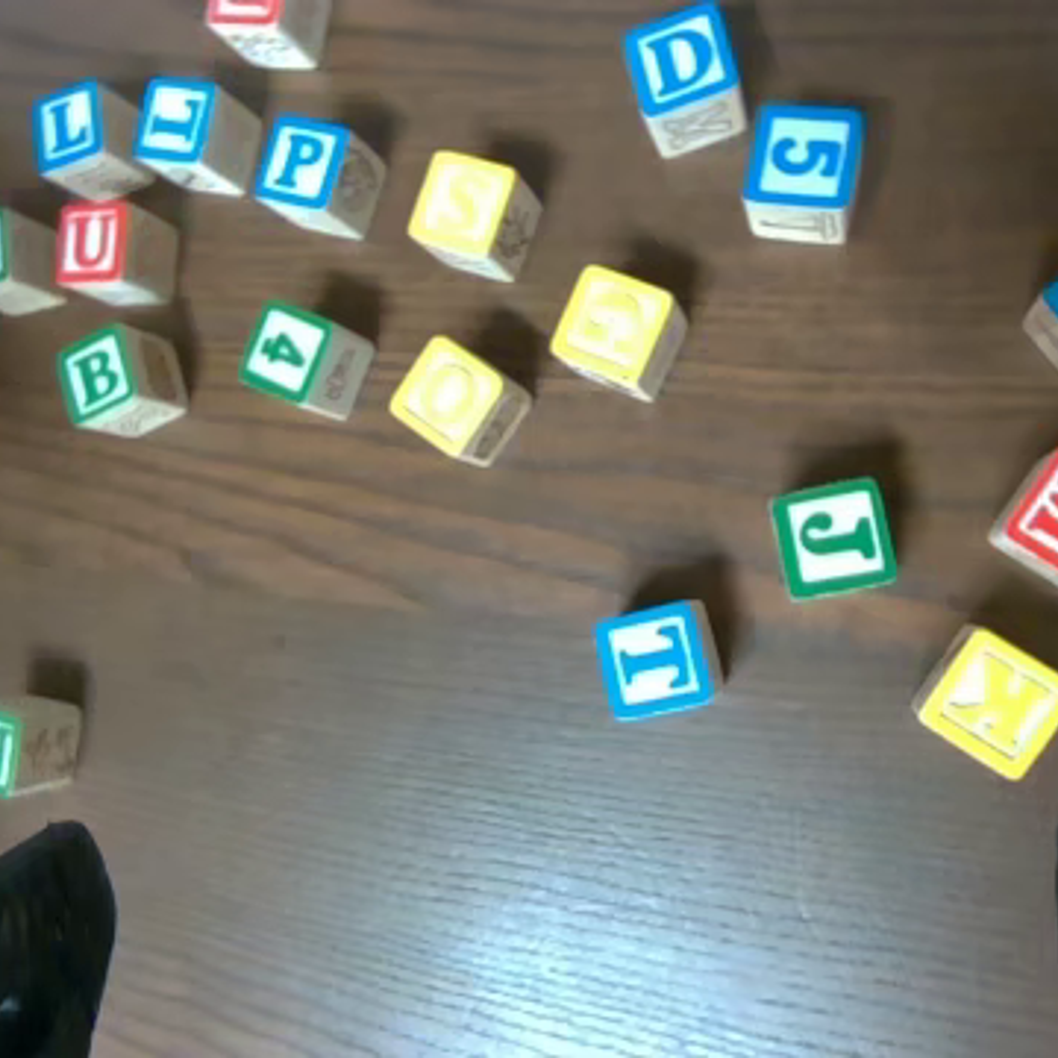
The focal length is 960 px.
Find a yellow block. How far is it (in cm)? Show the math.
Location: (465, 192)
Opposite edges: (447, 249), (477, 160)
Span in the image = √((477 − 447)² + (249 − 160)²) = 94 px
Actual span ≈ 3.0 cm
Distance = focal length × actual span ÷ span in the image = 960 × 3.0 ÷ 94 = 30.6 cm
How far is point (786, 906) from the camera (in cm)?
29.3
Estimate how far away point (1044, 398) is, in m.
0.282
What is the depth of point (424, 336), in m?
0.341
